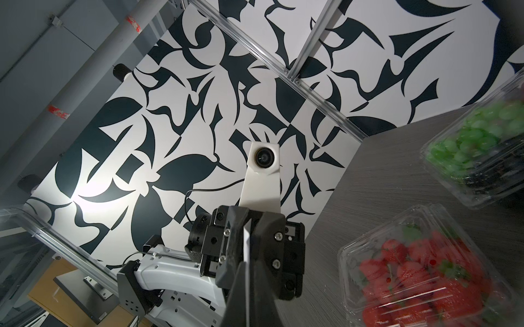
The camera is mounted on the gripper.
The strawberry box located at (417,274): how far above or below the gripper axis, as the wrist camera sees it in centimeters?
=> 16.4 cm down.
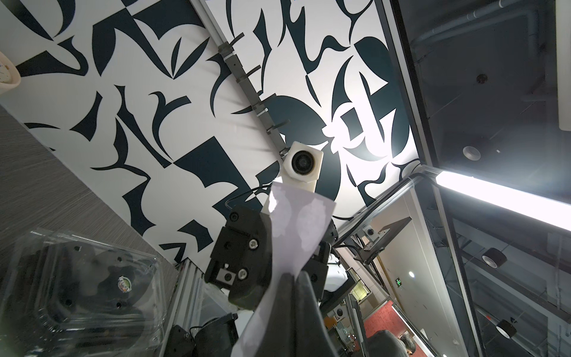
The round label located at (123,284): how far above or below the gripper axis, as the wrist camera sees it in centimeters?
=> 20.2 cm down.
